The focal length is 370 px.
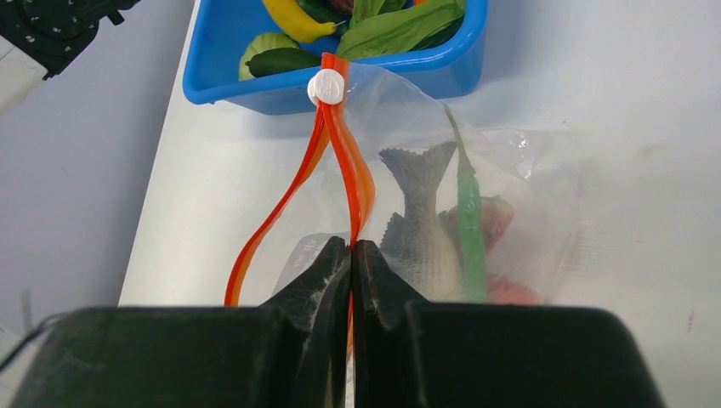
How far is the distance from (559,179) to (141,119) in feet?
2.38

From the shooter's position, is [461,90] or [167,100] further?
[167,100]

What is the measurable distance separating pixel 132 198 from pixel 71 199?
98 millimetres

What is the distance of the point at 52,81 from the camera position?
1.935 ft

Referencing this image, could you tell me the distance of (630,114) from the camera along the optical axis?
327 millimetres

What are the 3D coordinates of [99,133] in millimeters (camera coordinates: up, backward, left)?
(125, -652, 465)

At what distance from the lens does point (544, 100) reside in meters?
0.37

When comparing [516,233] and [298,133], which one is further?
[298,133]

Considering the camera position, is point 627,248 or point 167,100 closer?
point 627,248

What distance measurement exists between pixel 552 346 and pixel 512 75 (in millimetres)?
414

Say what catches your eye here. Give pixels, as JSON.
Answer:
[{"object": "red fruit", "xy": [497, 217]}, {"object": "green pod", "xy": [469, 230]}, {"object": "grey fish", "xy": [418, 221]}]

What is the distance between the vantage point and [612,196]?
321 mm

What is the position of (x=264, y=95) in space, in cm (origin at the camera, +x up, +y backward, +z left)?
(13.2, -45.3, 11.5)

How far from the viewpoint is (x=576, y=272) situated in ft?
1.06

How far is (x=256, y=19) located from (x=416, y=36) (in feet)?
0.99

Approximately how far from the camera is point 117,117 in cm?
67.4

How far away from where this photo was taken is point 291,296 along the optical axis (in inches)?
3.46

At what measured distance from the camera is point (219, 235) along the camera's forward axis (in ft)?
1.86
